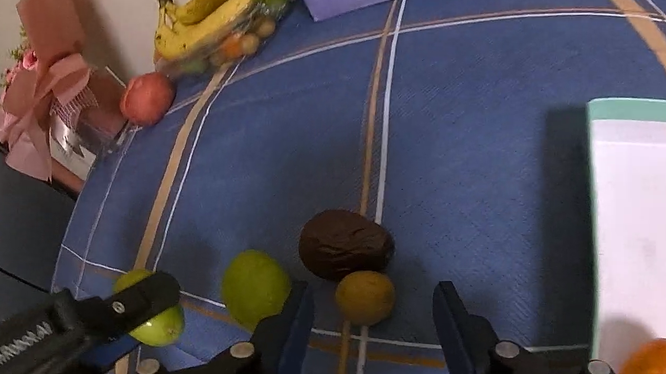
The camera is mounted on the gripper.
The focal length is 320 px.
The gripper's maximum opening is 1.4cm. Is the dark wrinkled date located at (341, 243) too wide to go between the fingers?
Yes.
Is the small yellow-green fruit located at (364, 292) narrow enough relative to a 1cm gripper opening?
No.
